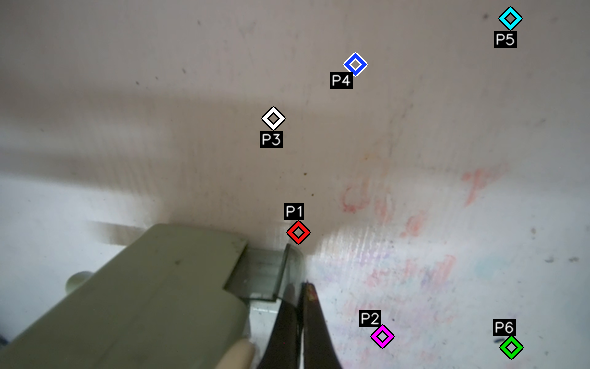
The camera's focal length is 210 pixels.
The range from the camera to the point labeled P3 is 8.7 cm.
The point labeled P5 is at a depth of 7.1 cm.
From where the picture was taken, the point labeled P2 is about 13.6 cm away.
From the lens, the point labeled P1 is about 11.1 cm away.
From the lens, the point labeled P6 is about 12.9 cm away.
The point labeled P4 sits 7.9 cm from the camera.
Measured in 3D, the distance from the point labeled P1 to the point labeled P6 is 15.3 cm.
